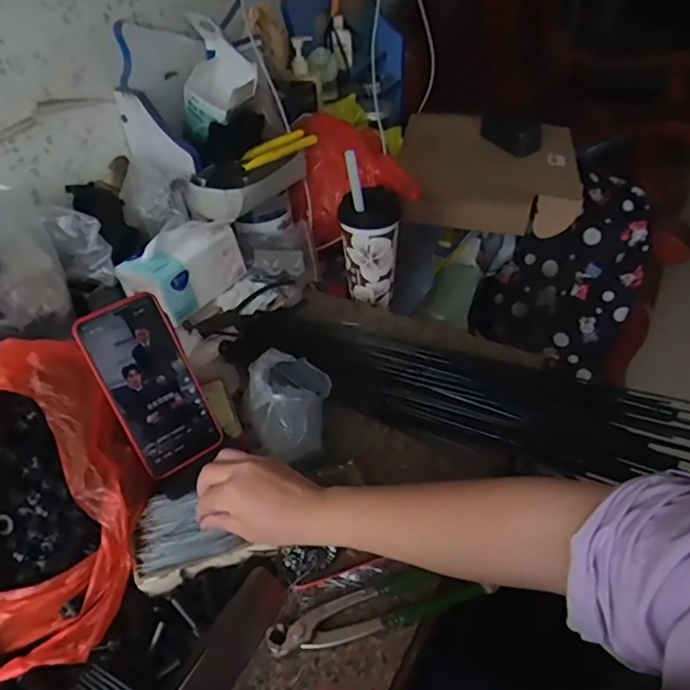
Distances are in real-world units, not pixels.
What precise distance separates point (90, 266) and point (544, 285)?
3.342ft

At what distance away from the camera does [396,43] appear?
4.072 ft

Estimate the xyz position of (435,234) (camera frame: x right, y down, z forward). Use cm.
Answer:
(17.8, -21.6, 111.7)

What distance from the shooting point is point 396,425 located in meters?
0.635

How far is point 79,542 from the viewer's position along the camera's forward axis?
473mm

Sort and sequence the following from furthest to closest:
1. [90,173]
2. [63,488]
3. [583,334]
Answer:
[583,334] → [90,173] → [63,488]

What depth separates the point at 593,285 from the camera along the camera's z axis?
1.311 metres

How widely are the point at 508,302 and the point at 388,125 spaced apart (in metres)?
0.530

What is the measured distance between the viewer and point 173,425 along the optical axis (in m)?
0.541

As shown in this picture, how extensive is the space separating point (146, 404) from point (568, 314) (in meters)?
1.106

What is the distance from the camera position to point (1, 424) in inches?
21.80

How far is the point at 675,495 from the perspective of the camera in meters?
0.338

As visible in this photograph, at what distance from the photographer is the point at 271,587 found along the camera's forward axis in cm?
49.7

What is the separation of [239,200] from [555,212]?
22.18 inches

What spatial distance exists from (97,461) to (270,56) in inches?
32.30

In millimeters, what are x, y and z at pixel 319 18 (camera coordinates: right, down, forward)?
(-54, -683, 1193)

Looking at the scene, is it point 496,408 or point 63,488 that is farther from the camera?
point 496,408

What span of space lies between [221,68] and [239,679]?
2.745ft

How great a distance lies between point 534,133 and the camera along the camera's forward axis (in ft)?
3.650

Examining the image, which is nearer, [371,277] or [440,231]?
[371,277]

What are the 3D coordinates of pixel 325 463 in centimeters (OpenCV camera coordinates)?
(-2.1, 12.6, 60.4)

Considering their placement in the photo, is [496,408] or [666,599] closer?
[666,599]

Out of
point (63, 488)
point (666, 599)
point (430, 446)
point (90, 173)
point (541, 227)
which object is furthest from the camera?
point (541, 227)
